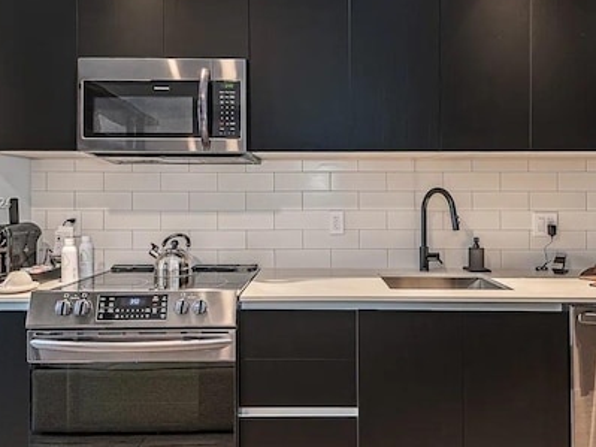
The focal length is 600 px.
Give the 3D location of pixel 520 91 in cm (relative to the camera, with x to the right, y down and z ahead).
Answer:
(89, -53, 239)

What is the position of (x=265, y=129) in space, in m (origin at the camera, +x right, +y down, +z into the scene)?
(-0.13, -0.38, 2.41)

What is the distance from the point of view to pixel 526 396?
213cm

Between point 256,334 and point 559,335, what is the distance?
106 centimetres

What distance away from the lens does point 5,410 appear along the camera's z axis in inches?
84.6

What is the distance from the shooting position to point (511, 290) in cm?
221

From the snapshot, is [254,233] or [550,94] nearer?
[550,94]

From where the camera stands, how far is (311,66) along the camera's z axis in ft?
7.89

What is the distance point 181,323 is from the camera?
2.08 meters

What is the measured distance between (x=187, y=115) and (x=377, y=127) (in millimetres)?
755

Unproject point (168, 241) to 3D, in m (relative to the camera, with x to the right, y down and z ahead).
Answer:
(-0.59, 0.08, 2.75)

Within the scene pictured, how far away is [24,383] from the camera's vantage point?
7.04 feet

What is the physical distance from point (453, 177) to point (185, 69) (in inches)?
51.3

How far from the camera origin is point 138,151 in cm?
235

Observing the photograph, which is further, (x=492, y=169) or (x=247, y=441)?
(x=492, y=169)

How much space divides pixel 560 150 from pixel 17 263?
2.25m

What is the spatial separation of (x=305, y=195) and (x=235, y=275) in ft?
1.68

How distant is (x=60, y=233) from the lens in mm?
2663

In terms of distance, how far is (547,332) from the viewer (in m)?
2.12

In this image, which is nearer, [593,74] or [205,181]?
[593,74]

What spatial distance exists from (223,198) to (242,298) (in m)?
0.80
